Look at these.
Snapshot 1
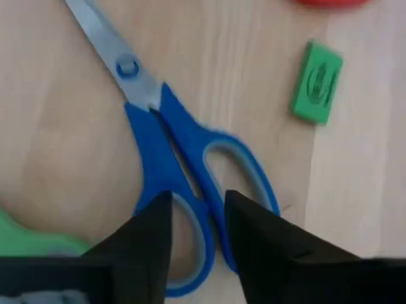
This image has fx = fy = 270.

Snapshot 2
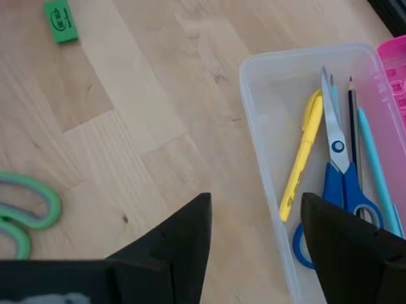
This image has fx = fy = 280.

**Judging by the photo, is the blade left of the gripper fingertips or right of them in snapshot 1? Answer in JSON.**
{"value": "left"}

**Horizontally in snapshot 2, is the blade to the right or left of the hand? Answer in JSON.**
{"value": "right"}

